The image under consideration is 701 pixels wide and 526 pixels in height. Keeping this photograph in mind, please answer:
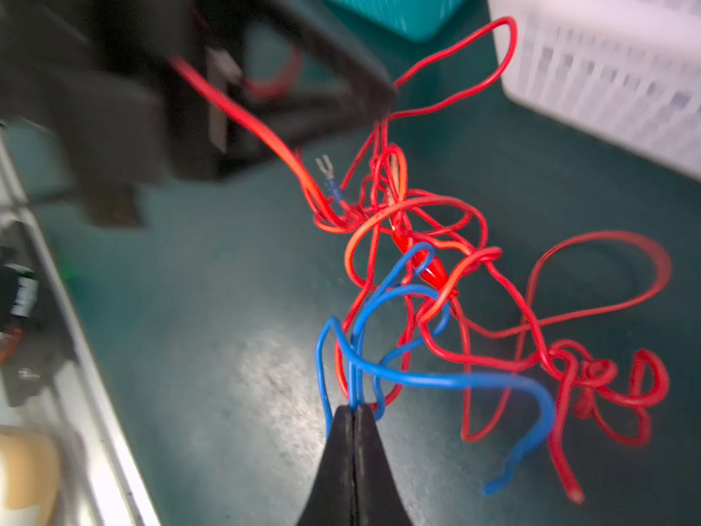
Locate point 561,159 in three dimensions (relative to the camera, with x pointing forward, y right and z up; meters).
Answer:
(0.198, 0.144, 0.066)

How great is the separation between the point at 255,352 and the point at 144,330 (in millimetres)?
117

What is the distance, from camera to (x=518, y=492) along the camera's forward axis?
0.537ft

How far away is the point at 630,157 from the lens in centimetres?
18.6

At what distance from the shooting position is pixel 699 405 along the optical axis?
15.0 cm

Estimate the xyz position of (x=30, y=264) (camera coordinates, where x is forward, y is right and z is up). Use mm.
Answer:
(328, -352, -1)

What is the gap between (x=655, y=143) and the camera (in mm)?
166

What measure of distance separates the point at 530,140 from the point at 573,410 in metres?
0.16

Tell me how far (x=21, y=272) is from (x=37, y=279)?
0.01 meters

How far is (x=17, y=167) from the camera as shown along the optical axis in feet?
1.28

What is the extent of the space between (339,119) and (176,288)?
22.4cm

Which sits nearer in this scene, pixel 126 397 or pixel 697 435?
pixel 697 435

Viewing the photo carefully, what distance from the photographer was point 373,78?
0.362ft

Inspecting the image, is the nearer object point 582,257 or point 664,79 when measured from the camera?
point 664,79

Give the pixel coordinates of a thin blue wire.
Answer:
(442, 378)

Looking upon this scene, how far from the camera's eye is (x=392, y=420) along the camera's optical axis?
19.0 cm

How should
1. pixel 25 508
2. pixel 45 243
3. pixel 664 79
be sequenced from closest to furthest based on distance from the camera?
pixel 664 79, pixel 25 508, pixel 45 243

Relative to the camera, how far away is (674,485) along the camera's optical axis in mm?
146
